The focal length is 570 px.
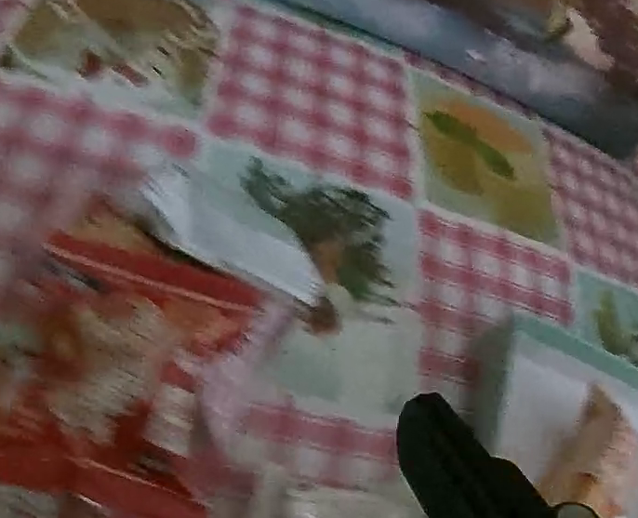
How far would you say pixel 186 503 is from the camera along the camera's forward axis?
147mm

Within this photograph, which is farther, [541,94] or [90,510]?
[541,94]

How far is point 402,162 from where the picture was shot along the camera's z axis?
325 mm

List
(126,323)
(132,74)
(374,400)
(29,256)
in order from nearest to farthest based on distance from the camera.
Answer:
(126,323) → (29,256) → (374,400) → (132,74)

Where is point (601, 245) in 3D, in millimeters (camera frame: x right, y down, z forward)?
(206, -8, 376)

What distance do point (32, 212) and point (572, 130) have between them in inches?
15.92

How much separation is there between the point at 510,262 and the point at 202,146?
0.187m

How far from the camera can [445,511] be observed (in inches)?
3.70

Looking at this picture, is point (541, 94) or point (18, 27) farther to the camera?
point (541, 94)

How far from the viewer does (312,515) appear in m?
0.192

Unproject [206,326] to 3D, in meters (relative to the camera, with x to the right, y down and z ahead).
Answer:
(-0.034, 0.021, 0.171)

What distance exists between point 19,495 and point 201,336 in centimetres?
7.8

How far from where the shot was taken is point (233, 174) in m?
0.271

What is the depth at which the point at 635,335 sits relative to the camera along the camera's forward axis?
0.351 meters

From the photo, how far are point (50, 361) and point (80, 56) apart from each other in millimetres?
185

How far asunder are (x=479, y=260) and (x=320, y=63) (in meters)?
0.151

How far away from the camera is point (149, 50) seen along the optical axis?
0.289 m

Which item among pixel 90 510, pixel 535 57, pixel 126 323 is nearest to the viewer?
pixel 126 323

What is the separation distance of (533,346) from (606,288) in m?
0.115

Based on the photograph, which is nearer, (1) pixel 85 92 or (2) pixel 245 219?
(2) pixel 245 219

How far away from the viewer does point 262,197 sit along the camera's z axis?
10.70 inches

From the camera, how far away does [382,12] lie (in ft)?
1.196

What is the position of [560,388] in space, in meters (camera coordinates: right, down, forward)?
(0.138, 0.070, 0.293)
